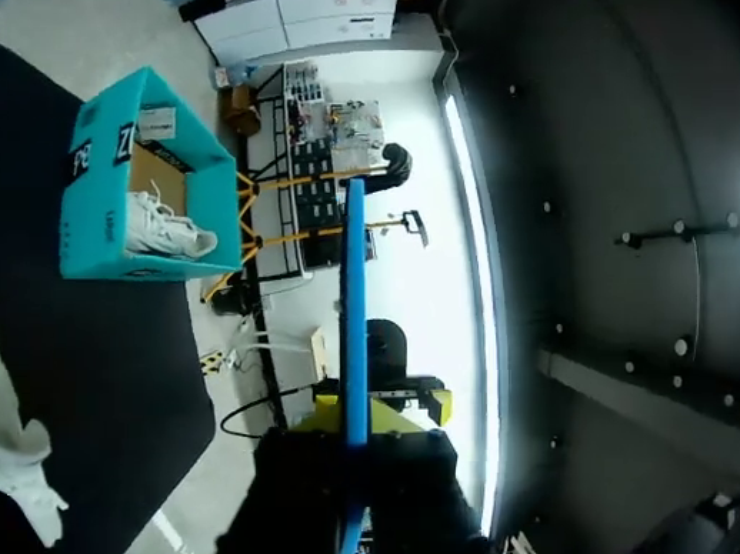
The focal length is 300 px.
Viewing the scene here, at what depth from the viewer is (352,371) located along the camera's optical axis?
0.090 metres

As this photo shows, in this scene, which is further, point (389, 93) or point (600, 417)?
point (389, 93)

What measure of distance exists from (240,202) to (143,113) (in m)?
2.362

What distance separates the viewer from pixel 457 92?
2.916m

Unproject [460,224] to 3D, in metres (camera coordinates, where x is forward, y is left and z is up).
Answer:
(3.263, -1.024, 0.595)

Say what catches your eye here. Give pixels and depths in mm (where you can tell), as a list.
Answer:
- insole (353,316)
- shoebox (107,214): 252 mm

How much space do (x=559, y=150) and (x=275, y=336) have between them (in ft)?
11.765

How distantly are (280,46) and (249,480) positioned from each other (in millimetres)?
4190

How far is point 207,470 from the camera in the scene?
4.850 feet

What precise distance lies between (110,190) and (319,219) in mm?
2536

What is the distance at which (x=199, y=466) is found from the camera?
140.3 centimetres

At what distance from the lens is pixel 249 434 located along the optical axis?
7.392ft

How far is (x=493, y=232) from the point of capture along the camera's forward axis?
9.400 feet

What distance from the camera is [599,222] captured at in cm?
207.7

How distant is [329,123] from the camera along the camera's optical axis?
122.77 inches

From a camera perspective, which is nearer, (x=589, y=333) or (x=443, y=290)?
(x=589, y=333)

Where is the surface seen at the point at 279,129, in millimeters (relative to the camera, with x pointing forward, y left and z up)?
(3124, 1048, 1754)

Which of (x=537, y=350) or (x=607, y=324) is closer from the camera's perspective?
(x=607, y=324)
